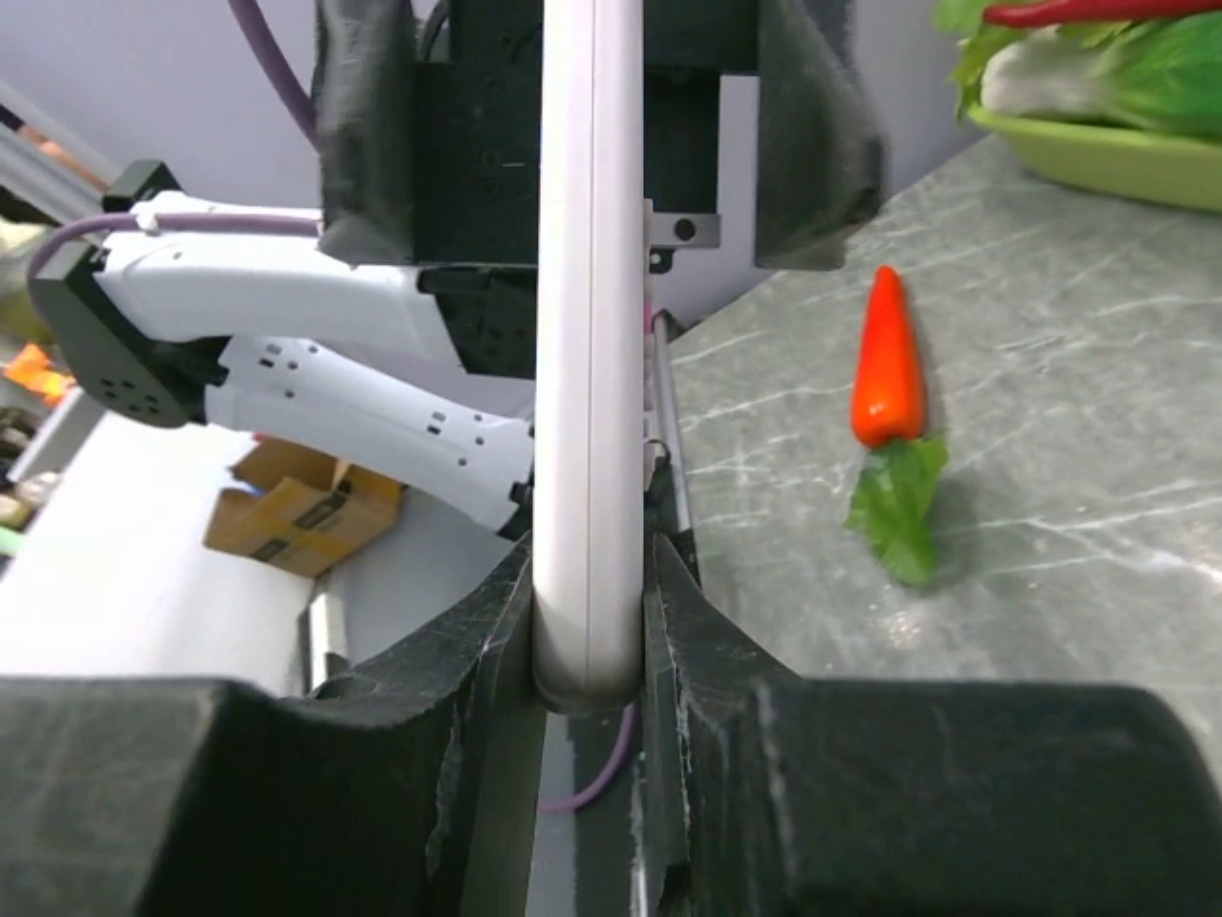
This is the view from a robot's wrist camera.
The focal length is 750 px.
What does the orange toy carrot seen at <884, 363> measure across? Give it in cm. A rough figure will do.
The real-world width of the orange toy carrot seen at <884, 363> is close to 4 centimeters.
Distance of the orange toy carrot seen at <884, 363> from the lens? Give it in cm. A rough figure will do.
The range from the camera to the orange toy carrot seen at <884, 363> is 50 centimeters.
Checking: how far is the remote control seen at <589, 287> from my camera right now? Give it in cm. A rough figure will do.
Seen from the camera, the remote control seen at <589, 287> lies at a depth of 12 centimeters.
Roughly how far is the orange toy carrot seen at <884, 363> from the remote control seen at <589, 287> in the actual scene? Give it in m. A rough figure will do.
As the crow flies, the orange toy carrot seen at <884, 363> to the remote control seen at <589, 287> is 0.43 meters.
